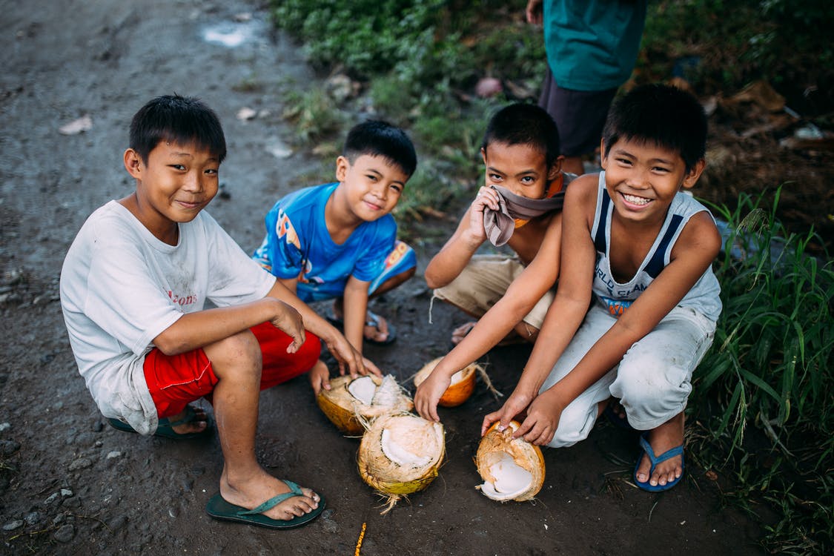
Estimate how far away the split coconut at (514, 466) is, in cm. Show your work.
Edges: (514, 421), (514, 501)
Actual span ≈ 30.3 cm
Apparent span = 501 - 421 = 80 px
Focal length ≈ 570 px
Depth = focal length × actual span / apparent span = 570 × 30.3 / 80 = 215.9 cm
